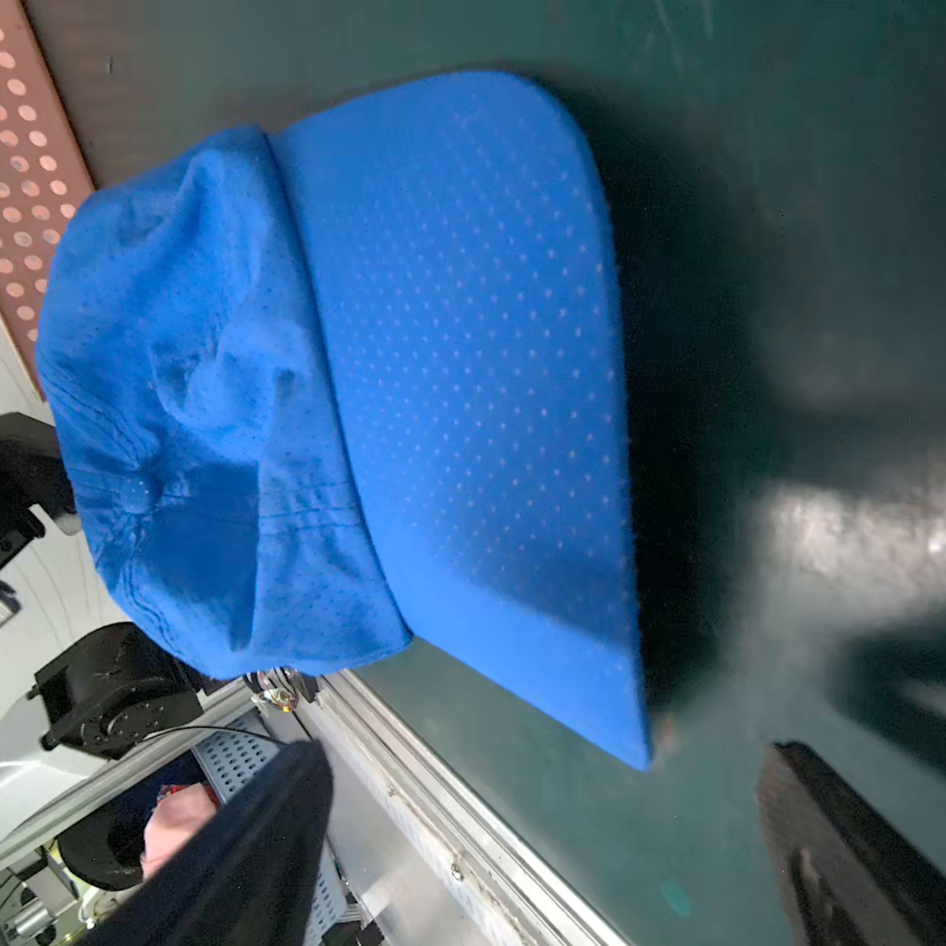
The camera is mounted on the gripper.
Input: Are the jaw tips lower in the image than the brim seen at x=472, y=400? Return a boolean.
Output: True
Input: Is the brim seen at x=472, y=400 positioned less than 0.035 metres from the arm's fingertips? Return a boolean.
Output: False
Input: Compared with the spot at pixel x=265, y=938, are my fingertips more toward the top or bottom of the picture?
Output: Top
